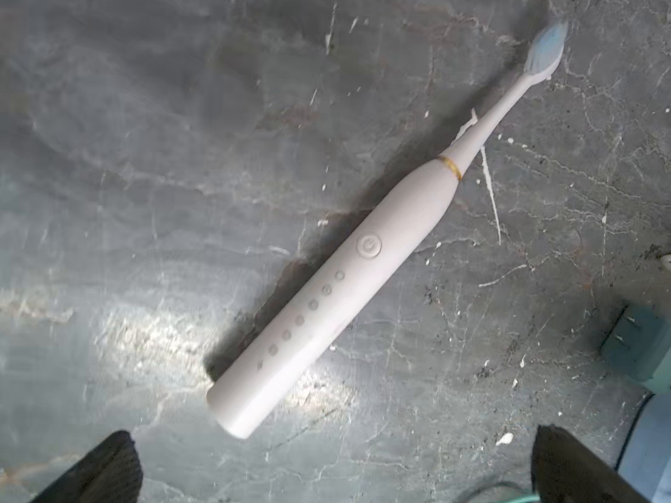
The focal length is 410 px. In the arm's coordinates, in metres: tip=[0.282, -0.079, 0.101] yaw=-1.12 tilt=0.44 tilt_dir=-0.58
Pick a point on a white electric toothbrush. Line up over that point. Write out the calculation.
White electric toothbrush: pixel (261, 376)
Spot straight below the gripper: (259, 301)
Error right in the image: about -0.005 m
Error up in the image: about -0.021 m
Image right, in the arm's axes = (cos(yaw), sin(yaw)) = (cos(-1.12), sin(-1.12)) = (0.436, -0.900)
Image up, in the arm's axes = (-sin(yaw), cos(yaw)) = (0.900, 0.436)
Move = error right * image right + error up * image up = -0.005 * (0.436, -0.900) + (-0.021) * (0.900, 0.436) = (-0.021, -0.005) m
Target = tip + move = (0.282, -0.079) + (-0.021, -0.005) = (0.261, -0.084) m
Length of the move = sqrt((-0.021)^2 + (-0.005)^2) = 0.022 m
Lined up before the move (within 0.02 m)? 0.022 >= 0.02, so no
